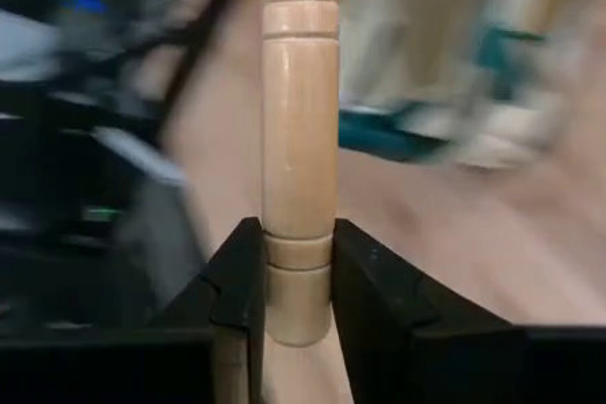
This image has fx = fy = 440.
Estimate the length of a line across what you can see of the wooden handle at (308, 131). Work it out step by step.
Real size ≈ 1.6 cm
Edges: (263, 131), (336, 131)
Size in pixels = 336 − 263 = 73 px
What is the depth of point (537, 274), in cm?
29.2
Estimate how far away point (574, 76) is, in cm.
29.4
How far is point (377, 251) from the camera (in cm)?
8.5
